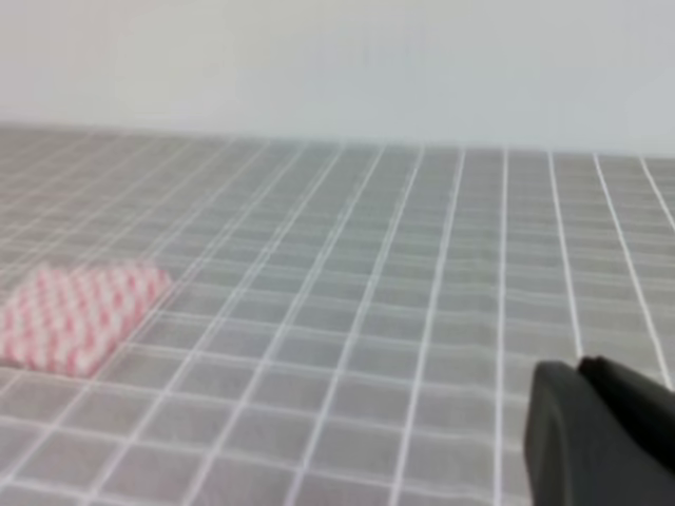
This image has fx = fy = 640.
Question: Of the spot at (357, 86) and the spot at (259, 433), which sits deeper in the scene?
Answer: The spot at (357, 86), by depth.

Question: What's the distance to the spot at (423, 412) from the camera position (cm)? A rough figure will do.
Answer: Its depth is about 35 cm.

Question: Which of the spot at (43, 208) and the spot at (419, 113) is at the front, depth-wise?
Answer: the spot at (43, 208)

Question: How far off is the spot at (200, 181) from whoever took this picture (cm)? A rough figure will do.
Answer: 68 cm from the camera.

